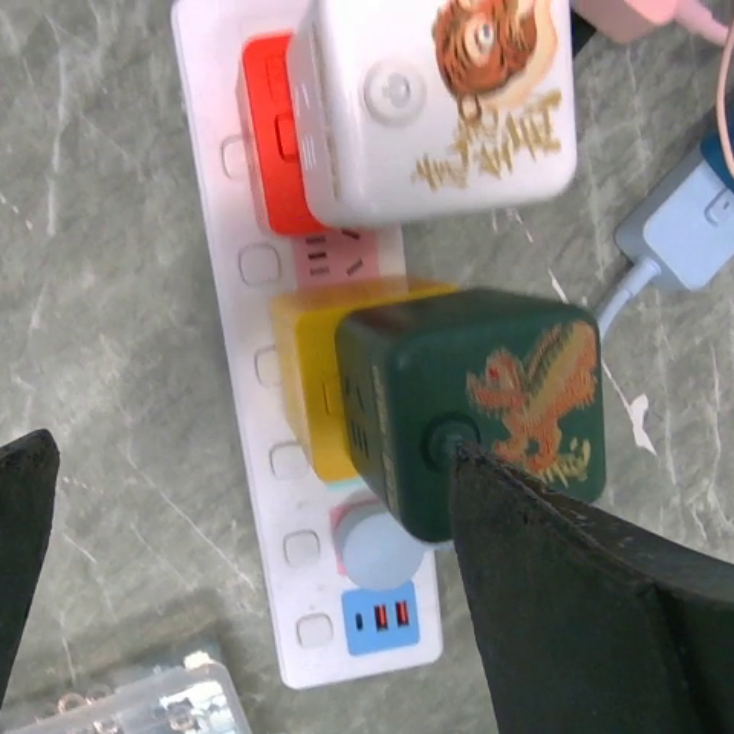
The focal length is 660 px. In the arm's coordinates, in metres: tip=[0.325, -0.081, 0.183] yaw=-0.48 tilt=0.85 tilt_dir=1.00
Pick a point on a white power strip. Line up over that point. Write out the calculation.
White power strip: at (328, 653)
Going straight down, the gripper lands at: (234, 398)
Offset right in the image ≈ 0.044 m
Offset up in the image ≈ -0.120 m
Image right, in the arm's axes = (cos(yaw), sin(yaw)) = (cos(-0.48), sin(-0.48)) = (0.887, -0.462)
Image up, in the arm's axes = (-sin(yaw), cos(yaw)) = (0.462, 0.887)
Move = offset right × image right + offset up × image up = 0.044 × (0.887, -0.462) + (-0.120) × (0.462, 0.887) = (-0.016, -0.127) m
Goal = tip + move = (0.325, -0.081) + (-0.016, -0.127) = (0.309, -0.208) m
Length of the move = √((-0.016)² + (-0.127)²) = 0.128 m
Lined up before moving (within 0.02 m)? 0.128 ≥ 0.02, so no
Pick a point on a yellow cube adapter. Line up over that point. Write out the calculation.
Yellow cube adapter: at (311, 309)
Going straight down, the gripper lands at: (234, 398)
Offset right in the image ≈ 0.024 m
Offset up in the image ≈ 0.035 m
Image right, in the arm's axes = (cos(yaw), sin(yaw)) = (cos(-0.48), sin(-0.48)) = (0.887, -0.462)
Image up, in the arm's axes = (-sin(yaw), cos(yaw)) = (0.462, 0.887)
Move = offset right × image right + offset up × image up = 0.024 × (0.887, -0.462) + 0.035 × (0.462, 0.887) = (0.037, 0.020) m
Goal = tip + move = (0.325, -0.081) + (0.037, 0.020) = (0.362, -0.061) m
Length of the move = √(0.037² + 0.020²) = 0.042 m
Lined up before moving (within 0.02 m)? 0.042 ≥ 0.02, so no
